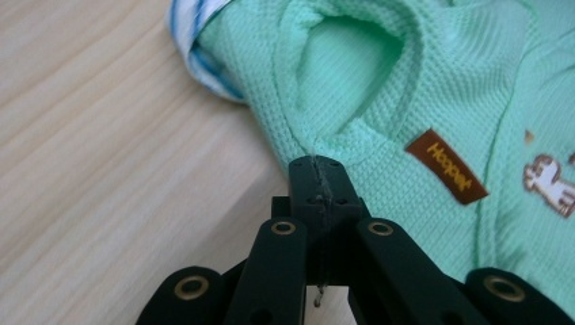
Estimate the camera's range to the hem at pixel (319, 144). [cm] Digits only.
10.4
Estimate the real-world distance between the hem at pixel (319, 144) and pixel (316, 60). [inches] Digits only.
1.9
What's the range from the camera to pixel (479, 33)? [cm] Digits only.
13.1
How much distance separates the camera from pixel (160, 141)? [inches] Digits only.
4.7
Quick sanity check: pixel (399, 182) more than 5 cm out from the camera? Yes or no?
Yes
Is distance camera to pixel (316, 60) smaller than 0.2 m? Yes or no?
Yes
